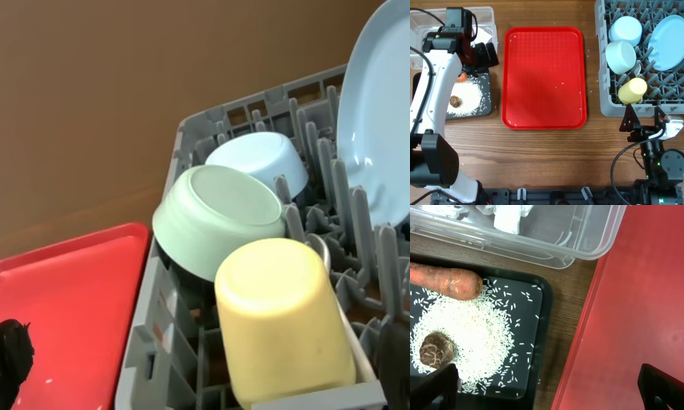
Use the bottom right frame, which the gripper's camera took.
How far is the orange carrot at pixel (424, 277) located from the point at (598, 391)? 271 mm
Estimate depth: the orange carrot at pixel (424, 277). 207 mm
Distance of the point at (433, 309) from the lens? 237 mm
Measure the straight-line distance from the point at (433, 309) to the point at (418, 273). 50 mm
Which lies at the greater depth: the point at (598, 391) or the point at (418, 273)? the point at (598, 391)
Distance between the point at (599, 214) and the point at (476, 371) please 262 mm
